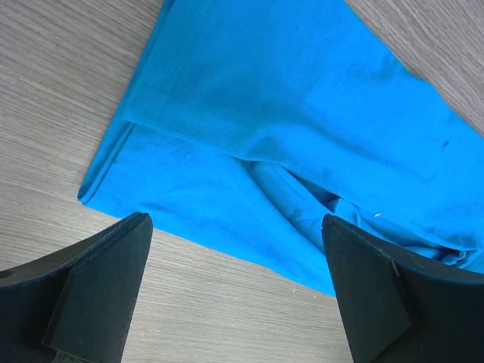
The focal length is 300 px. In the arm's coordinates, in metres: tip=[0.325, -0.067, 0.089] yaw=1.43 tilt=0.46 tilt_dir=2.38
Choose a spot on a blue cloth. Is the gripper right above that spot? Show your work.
Blue cloth: at (268, 116)
Where the gripper would land: (207, 160)
Gap right in the picture ≈ 0.039 m
Gap up in the picture ≈ 0.032 m
Picture right, in the arm's axes = (cos(yaw), sin(yaw)) = (cos(1.43), sin(1.43)) = (0.140, 0.990)
Picture up, in the arm's axes = (-sin(yaw), cos(yaw)) = (-0.990, 0.140)
Move = gap right × picture right + gap up × picture up = 0.039 × (0.140, 0.990) + 0.032 × (-0.990, 0.140) = (-0.026, 0.043) m
Goal = tip + move = (0.325, -0.067) + (-0.026, 0.043) = (0.299, -0.024) m
Length of the move = √((-0.026)² + 0.043²) = 0.050 m
Lined up (within 0.02 m)? 0.050 ≥ 0.02, so no
